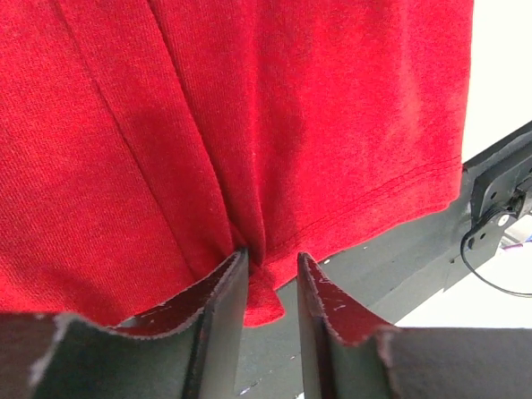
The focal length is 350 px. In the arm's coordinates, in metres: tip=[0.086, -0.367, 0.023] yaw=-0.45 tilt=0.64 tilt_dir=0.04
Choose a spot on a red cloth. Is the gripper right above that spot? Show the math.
Red cloth: pixel (177, 133)
Going straight down, the gripper lands at: (267, 254)
Error right in the image ≈ -0.028 m
Error up in the image ≈ 0.059 m
Image right, in the arm's axes = (cos(yaw), sin(yaw)) = (cos(-0.45), sin(-0.45)) = (0.900, -0.435)
Image up, in the arm's axes = (-sin(yaw), cos(yaw)) = (0.435, 0.900)
Move = error right * image right + error up * image up = -0.028 * (0.900, -0.435) + 0.059 * (0.435, 0.900) = (0.000, 0.065) m
New position = tip + move = (0.086, -0.367) + (0.000, 0.065) = (0.086, -0.302) m
Distance to move = sqrt(0.000^2 + 0.065^2) = 0.065 m
Lined up (within 0.02 m)? 0.065 >= 0.02, so no
